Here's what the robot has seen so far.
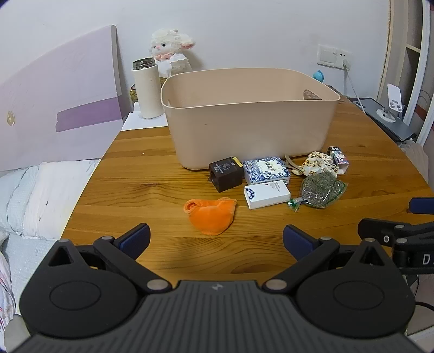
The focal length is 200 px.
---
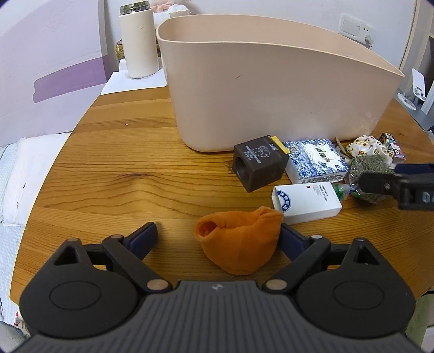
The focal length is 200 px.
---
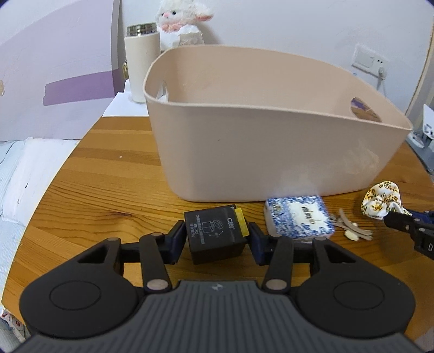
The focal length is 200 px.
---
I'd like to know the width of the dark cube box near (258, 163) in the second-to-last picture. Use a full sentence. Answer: The dark cube box near (258, 163) in the second-to-last picture is approximately 55 millimeters in width.
